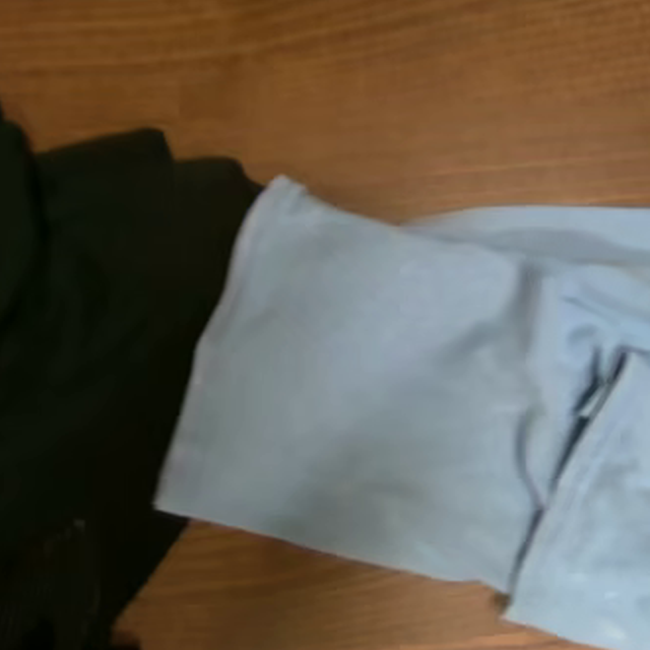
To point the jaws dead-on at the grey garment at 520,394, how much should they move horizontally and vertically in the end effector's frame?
Right by 66 millimetres; down by 113 millimetres.
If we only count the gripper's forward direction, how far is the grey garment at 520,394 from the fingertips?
228 millimetres.
